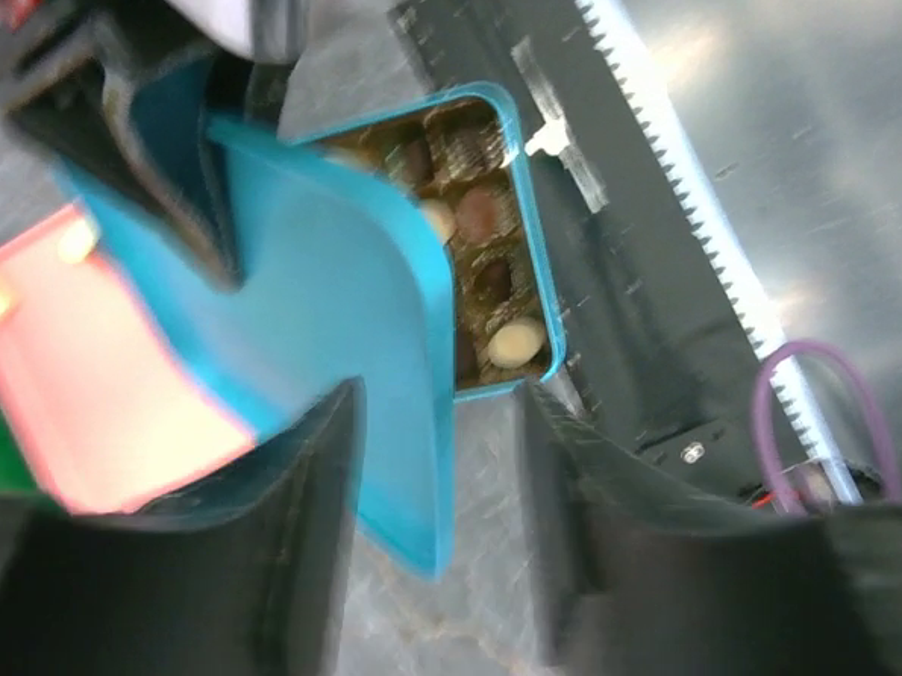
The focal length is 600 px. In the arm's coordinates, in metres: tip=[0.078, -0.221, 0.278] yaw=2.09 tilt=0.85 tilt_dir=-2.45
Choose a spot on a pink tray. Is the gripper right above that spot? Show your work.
Pink tray: at (114, 429)
Where the gripper would land: (514, 326)
Gap right in the picture ~ -0.315 m
Gap up in the picture ~ -0.084 m
Picture right, in the arm's axes = (cos(yaw), sin(yaw)) = (cos(2.09), sin(2.09)) = (-0.496, 0.868)
Picture up, in the arm's axes = (-sin(yaw), cos(yaw)) = (-0.868, -0.496)
Move = gap right * picture right + gap up * picture up = -0.315 * (-0.496, 0.868) + (-0.084) * (-0.868, -0.496) = (0.229, -0.232) m
New position = tip + move = (0.078, -0.221) + (0.229, -0.232) = (0.307, -0.453) m
Distance to move = sqrt(0.229**2 + (-0.232)**2) = 0.326 m
Lined up (within 0.02 m)? 0.326 >= 0.02, so no
